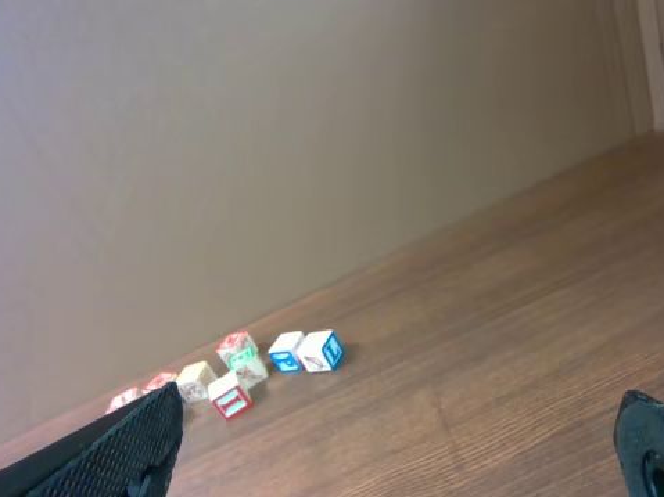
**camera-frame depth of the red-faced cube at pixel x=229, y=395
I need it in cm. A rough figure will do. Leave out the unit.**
44

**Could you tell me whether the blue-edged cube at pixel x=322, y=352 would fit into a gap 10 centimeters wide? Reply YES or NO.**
YES.

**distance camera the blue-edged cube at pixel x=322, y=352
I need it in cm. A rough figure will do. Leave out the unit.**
44

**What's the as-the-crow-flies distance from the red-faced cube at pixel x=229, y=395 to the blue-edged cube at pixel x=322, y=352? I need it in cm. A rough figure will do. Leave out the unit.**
10

